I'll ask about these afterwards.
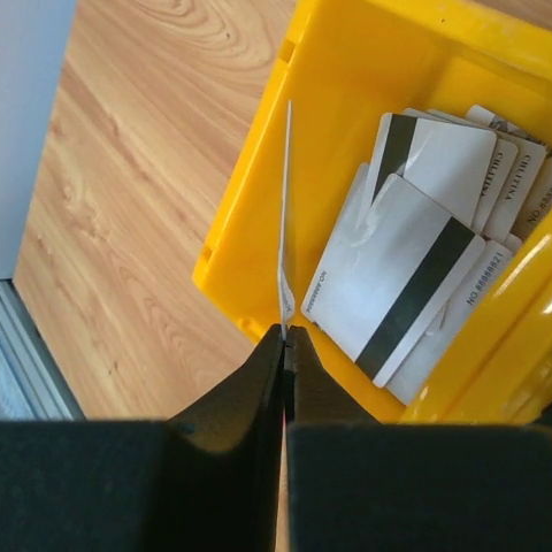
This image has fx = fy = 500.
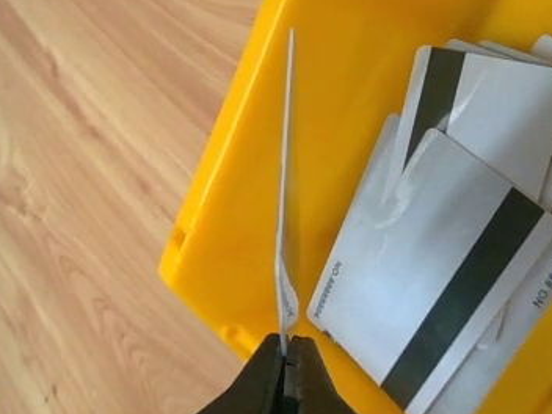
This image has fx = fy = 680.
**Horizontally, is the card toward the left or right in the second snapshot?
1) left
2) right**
2) right

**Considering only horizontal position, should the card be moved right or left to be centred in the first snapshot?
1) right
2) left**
2) left

